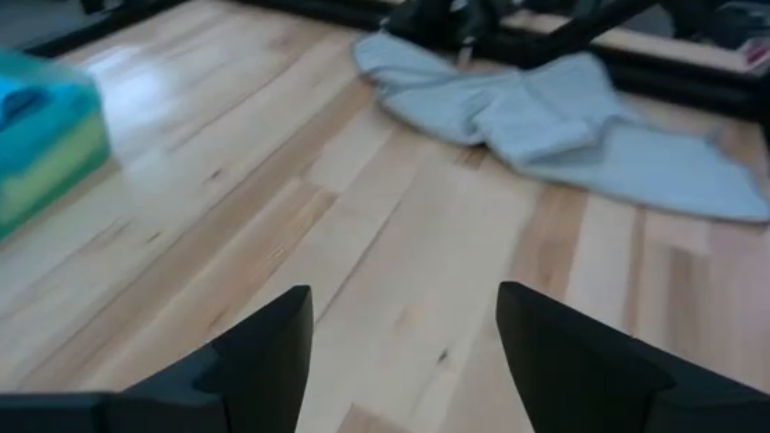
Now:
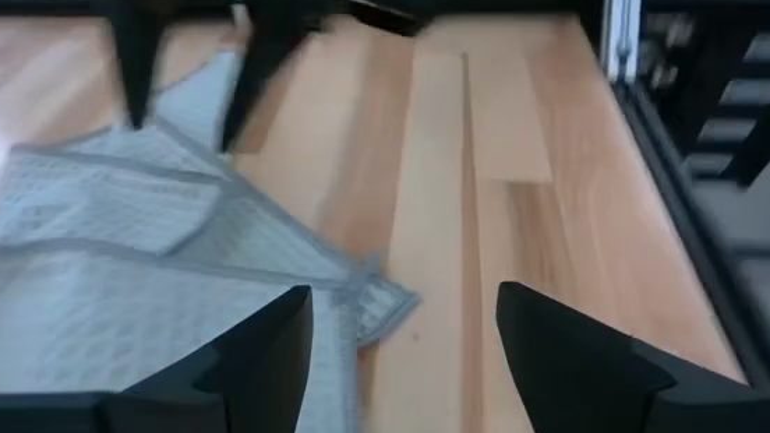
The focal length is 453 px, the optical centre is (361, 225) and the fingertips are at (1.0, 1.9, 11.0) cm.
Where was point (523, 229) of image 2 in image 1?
[676, 287]
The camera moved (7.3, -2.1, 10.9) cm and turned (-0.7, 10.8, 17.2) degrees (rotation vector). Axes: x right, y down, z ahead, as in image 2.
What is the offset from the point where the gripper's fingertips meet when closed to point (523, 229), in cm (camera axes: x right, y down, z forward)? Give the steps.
Same point in image 1: (676, 287)
Lens distortion: too large to triangulate
Depth by eye ≈ 23.0 cm
Right of the camera = (x - centre x) × depth / focal length = (523 - 361) × 23.0 / 453 = 8.2 cm
Down from the camera = (y - centre y) × depth / focal length = (229 - 225) × 23.0 / 453 = 0.2 cm
From the fingertips = (right, down, depth) - fingertips = (8.2, 0.2, 23.0) - (1.0, 1.9, 11.0) = (7.2, -1.7, 12.0) cm
Between the fingers? no
